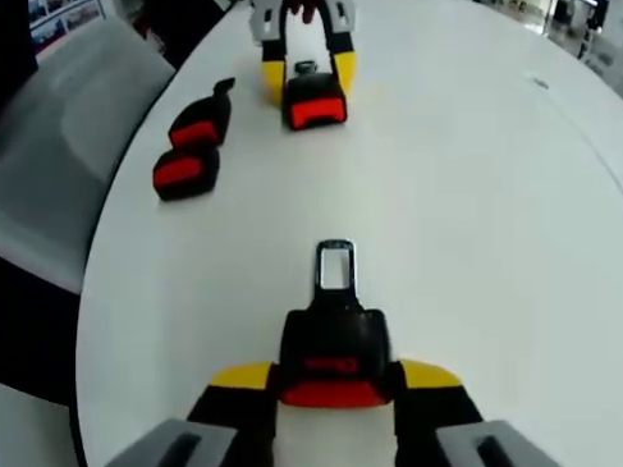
From where the picture was taken, the point at (157, 257) is about 0.174 meters away.
The distance from the camera to the point at (320, 227) comes out to 0.169 meters.
Ranking the point at (285, 15) and the point at (161, 344) by depth, the farther comes out as the point at (285, 15).
The 3D distance between the point at (509, 189) and the point at (320, 227) comes to 0.151 meters.
